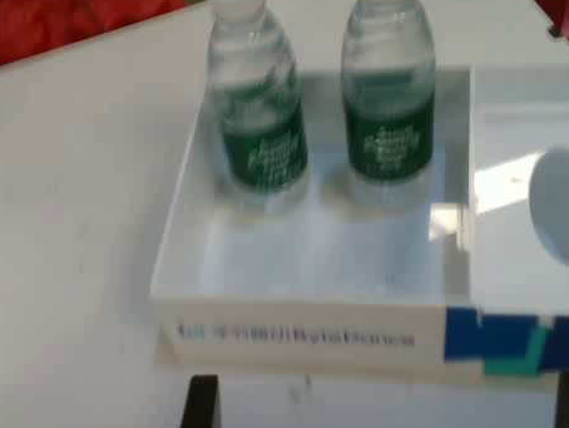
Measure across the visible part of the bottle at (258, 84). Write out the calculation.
Real size ≈ 5.8 cm
Edge pixels: (211, 94), (297, 77)
Size in pixels = sqrt((297 - 211)^2 + (94 - 77)^2) = 88 px
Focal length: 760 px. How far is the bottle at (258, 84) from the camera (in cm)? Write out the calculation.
Distance from the camera = focal length * real size / size in pixels = 760 * 5.8 / 88 = 50.1 cm
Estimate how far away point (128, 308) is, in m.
0.56
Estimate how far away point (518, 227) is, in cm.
45.3
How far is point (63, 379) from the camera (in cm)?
53.7
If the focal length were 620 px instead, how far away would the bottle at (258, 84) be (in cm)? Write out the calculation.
Distance from the camera = focal length * real size / size in pixels = 620 * 5.8 / 88 = 40.9 cm
